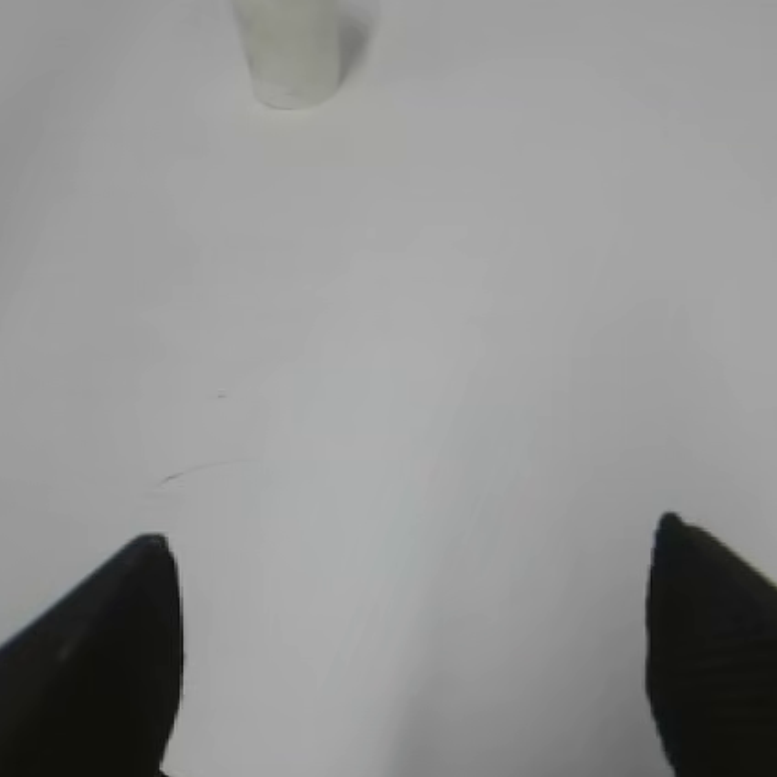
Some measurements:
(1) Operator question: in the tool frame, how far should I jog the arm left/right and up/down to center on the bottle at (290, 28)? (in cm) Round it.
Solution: left: 6 cm, up: 5 cm
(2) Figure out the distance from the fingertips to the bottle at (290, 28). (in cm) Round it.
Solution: roughly 43 cm
